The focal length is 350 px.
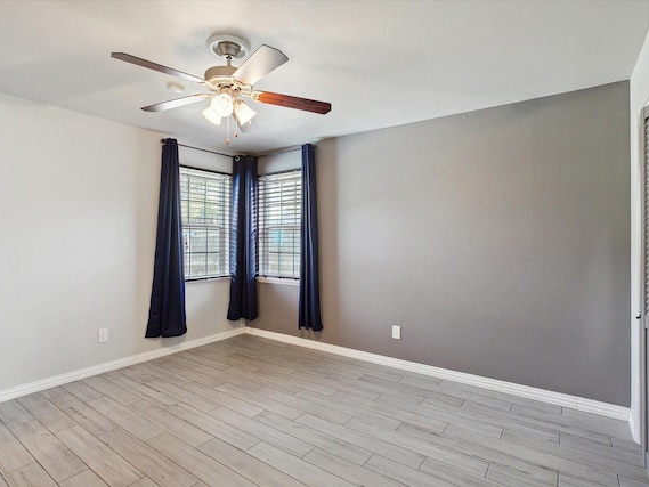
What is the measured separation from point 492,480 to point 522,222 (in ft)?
6.45

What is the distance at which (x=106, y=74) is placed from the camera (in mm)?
2503

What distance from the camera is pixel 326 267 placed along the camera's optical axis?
4.15 m

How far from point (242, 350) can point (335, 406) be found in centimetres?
175

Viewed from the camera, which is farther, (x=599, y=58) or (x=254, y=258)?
(x=254, y=258)

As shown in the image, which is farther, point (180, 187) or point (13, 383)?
point (180, 187)

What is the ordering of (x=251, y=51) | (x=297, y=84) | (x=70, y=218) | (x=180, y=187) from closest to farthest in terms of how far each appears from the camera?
(x=251, y=51) < (x=297, y=84) < (x=70, y=218) < (x=180, y=187)

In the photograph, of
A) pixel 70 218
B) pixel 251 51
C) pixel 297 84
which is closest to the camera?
pixel 251 51

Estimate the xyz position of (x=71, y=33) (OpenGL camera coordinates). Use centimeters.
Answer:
(-146, 121, -200)

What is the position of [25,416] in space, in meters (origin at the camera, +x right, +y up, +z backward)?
(-2.24, -1.30, -2.60)

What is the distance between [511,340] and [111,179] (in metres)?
4.11

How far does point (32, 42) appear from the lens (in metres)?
2.10

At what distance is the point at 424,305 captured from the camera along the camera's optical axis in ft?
11.4

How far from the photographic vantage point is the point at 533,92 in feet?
9.14

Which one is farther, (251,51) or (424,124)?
(424,124)

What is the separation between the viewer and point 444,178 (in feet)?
11.0

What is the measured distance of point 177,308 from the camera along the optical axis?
397cm

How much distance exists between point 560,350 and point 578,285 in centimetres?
55

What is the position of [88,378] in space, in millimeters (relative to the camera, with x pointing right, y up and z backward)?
(-2260, -1288, -3328)

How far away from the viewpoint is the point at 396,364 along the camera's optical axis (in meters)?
3.64

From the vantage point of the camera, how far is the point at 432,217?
342 cm

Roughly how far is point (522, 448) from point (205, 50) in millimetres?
3227

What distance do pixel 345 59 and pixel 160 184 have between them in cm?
261
